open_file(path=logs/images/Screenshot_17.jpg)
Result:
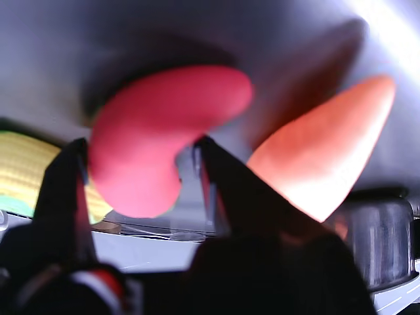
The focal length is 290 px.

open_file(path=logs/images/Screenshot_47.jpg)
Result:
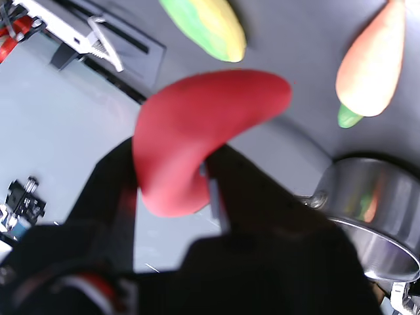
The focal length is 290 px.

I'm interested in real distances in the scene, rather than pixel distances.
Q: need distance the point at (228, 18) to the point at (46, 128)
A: 43.3 cm
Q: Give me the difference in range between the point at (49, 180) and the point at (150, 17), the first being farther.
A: 15.3 cm
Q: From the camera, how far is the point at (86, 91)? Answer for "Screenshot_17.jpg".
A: 10.2 cm
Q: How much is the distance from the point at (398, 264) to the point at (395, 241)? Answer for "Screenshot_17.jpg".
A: 2.5 cm
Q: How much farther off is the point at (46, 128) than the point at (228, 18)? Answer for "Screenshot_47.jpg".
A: 26.2 cm
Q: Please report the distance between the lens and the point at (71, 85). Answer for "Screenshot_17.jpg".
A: 9.6 cm
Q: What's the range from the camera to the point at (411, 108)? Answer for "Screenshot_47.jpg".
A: 20.3 cm
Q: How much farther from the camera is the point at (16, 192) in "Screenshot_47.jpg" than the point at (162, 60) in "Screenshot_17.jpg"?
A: 36.4 cm
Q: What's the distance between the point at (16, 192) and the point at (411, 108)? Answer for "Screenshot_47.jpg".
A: 62.8 cm
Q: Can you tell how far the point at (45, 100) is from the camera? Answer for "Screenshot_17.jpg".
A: 10.4 cm
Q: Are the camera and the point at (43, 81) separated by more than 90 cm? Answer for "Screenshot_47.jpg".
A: no
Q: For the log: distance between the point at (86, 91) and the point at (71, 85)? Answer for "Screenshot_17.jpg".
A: 0.8 cm
